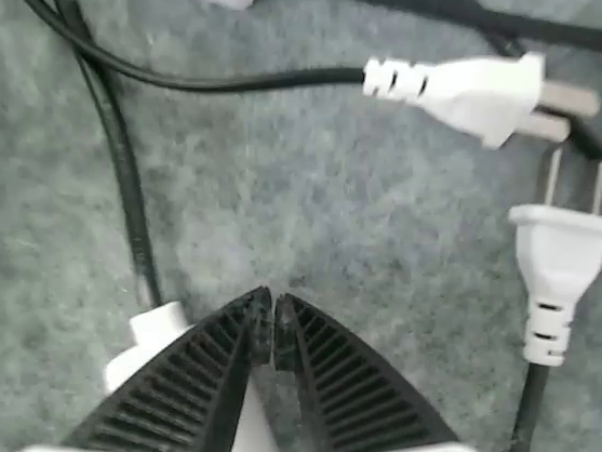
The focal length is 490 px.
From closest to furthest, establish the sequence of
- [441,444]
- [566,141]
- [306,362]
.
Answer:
[441,444] < [306,362] < [566,141]

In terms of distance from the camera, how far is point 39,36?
13.0 centimetres

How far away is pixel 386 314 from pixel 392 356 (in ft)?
0.037

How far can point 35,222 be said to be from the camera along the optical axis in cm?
13.0

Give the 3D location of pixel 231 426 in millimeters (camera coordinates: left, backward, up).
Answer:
(14, -99, -40)

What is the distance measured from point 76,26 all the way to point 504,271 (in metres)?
0.130

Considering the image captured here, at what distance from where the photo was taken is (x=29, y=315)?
0.130 meters

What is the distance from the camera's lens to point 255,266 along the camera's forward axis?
0.130m

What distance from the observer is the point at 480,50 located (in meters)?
0.129

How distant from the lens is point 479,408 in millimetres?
129

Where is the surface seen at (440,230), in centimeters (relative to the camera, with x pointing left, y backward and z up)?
(-3.7, -12.9, -0.1)

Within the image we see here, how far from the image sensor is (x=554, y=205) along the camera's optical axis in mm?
129

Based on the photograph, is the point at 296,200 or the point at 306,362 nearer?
the point at 306,362

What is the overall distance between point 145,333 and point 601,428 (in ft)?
0.401

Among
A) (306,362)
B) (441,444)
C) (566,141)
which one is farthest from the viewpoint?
(566,141)

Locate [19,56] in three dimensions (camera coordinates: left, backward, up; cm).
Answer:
(7.4, -13.0, 4.5)

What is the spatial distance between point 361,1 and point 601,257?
8.9 cm

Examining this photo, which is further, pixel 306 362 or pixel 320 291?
pixel 320 291

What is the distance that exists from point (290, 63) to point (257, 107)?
14 millimetres

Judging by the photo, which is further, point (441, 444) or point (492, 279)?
point (492, 279)

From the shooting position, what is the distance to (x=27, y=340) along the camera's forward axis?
0.130 metres

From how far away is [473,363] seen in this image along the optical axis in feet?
0.425

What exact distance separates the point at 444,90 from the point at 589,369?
0.275 feet
